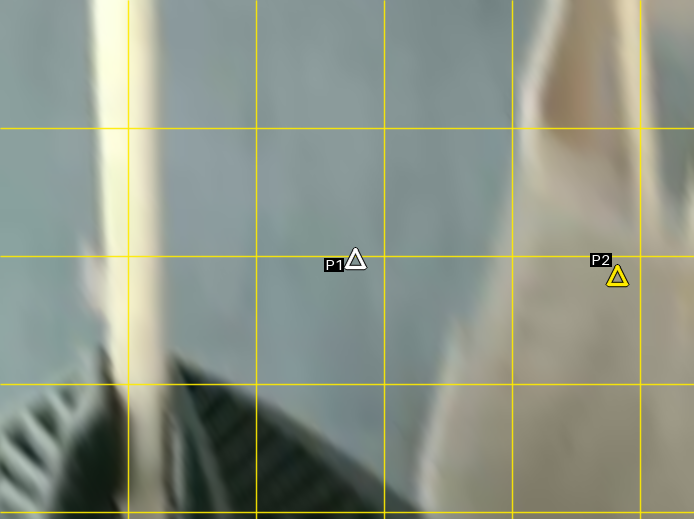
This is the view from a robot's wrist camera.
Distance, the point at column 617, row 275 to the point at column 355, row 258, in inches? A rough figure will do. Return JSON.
{"value_in": 5}

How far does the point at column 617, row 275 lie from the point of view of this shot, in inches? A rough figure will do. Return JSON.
{"value_in": 9}

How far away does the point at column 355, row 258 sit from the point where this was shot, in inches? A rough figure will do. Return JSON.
{"value_in": 14}

